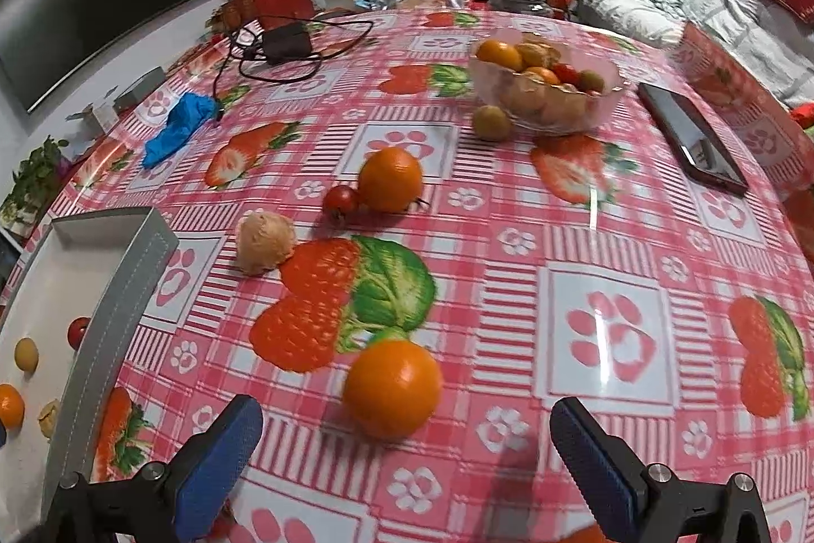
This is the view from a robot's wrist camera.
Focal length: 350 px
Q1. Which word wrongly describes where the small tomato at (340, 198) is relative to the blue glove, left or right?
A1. left

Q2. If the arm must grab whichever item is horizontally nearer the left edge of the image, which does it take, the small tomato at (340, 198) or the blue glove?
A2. the blue glove

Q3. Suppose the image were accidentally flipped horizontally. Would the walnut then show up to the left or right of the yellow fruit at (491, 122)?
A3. right

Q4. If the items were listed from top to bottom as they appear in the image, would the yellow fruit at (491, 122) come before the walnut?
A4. yes

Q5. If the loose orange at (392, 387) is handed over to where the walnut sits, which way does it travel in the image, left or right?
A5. left

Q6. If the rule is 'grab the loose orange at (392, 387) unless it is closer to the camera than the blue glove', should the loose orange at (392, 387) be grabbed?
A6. no

